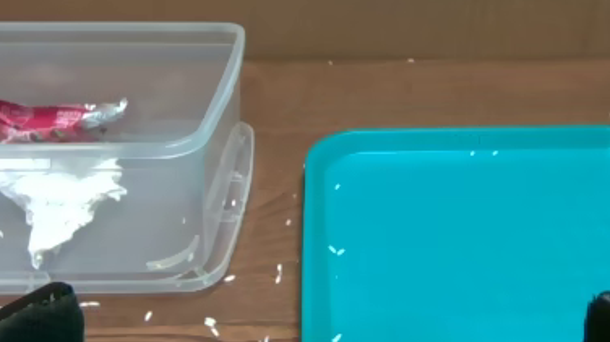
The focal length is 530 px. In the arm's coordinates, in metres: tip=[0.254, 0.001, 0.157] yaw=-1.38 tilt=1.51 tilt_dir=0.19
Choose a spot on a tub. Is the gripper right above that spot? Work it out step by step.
Tub: pixel (26, 158)
Spot straight below the gripper: below the picture
Gap right in the picture ~ -0.151 m
Gap up in the picture ~ 0.148 m
Picture right, in the arm's axes = (cos(yaw), sin(yaw)) = (cos(-1.38), sin(-1.38)) = (0.190, -0.982)
Picture up, in the arm's axes = (-sin(yaw), cos(yaw)) = (0.982, 0.190)
Move = gap right * picture right + gap up * picture up = -0.151 * (0.190, -0.982) + 0.148 * (0.982, 0.190) = (0.117, 0.176) m
Target = tip + move = (0.254, 0.001) + (0.117, 0.176) = (0.371, 0.177) m
Length of the move = sqrt(0.117**2 + 0.176**2) = 0.211 m
Lined up (within 0.02 m)? 0.211 >= 0.02, so no
